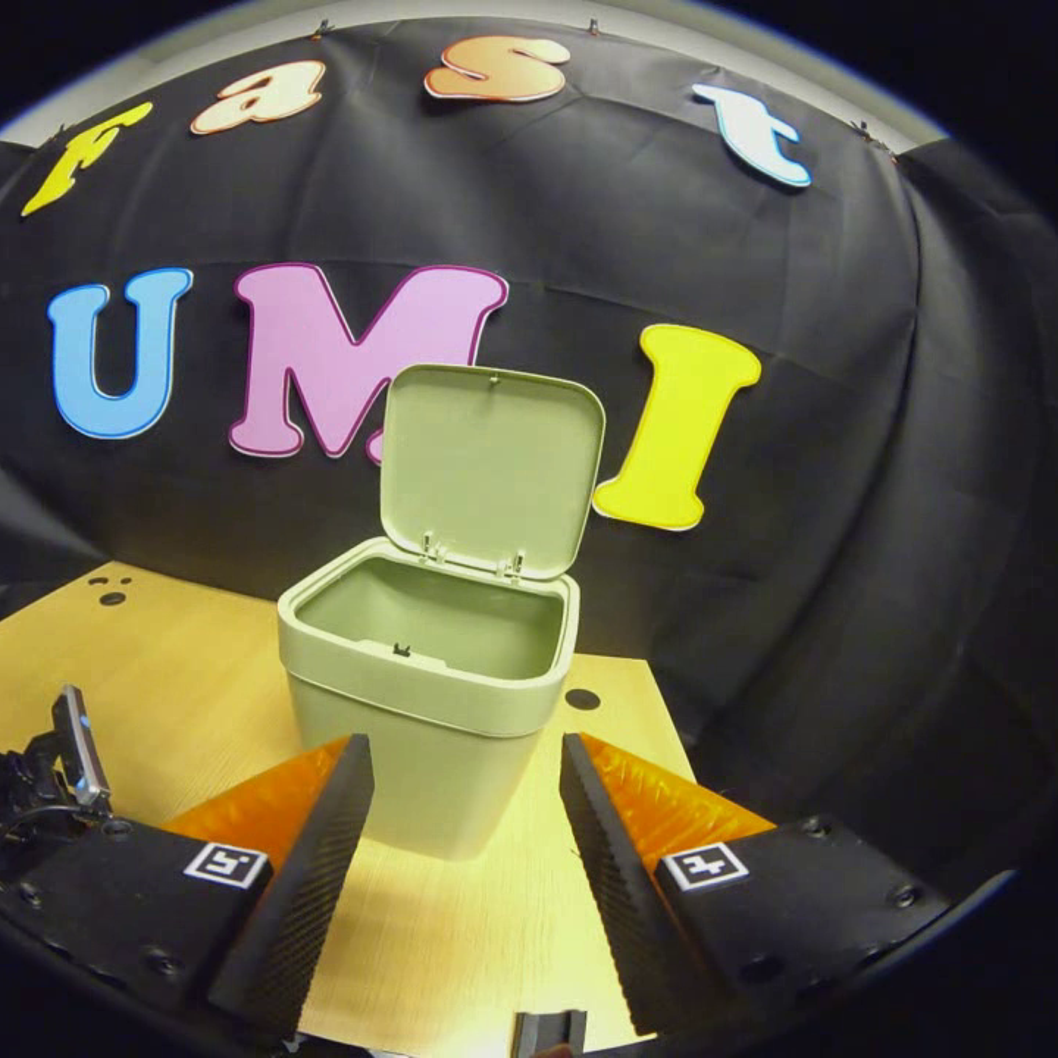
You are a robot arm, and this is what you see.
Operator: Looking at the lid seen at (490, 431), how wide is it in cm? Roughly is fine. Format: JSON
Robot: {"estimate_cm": 19}
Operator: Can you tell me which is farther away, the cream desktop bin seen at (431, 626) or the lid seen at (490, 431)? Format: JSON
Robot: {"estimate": "cream desktop bin"}
